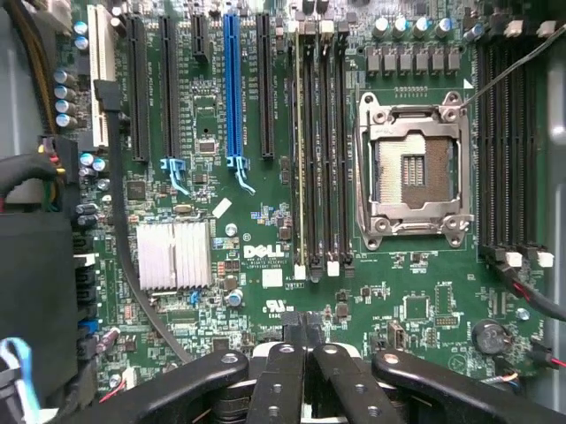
Operator: In a horizontally flipped print of this photo, which half, left or right, should you tell a friend to check for the heatsink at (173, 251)?
[1] right
[2] left
Robot: 1
Operator: Pushing it toward the image centre, which direction does the heatsink go: right or left?
[1] left
[2] right
Robot: 2
